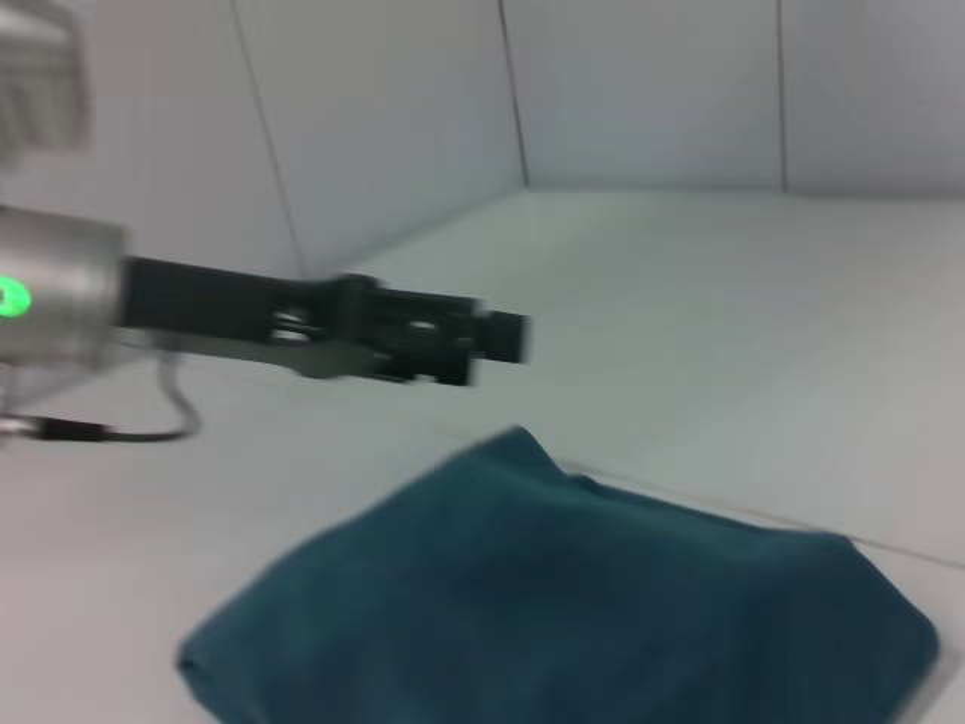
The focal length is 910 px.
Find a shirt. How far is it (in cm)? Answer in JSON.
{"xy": [573, 605], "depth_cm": 43.9}
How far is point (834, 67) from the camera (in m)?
0.939
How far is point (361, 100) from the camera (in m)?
1.075
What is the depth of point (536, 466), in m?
0.563
